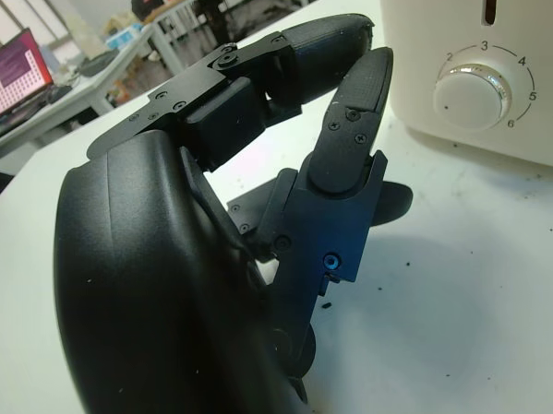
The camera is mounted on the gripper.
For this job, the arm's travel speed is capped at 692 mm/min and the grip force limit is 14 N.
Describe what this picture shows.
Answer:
A black robotic hand with its fingertips close together is over a white table, beside a cream toaster with a control knob, with a cluttered desk and a screen in the background.
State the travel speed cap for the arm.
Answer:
692 mm/min
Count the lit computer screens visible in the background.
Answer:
One
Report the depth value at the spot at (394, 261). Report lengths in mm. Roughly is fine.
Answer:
128
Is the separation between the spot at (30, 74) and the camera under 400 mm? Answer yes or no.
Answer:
no
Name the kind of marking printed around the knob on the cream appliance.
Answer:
Numbers with curved lines
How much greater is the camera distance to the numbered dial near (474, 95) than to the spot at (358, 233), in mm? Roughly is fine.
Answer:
32
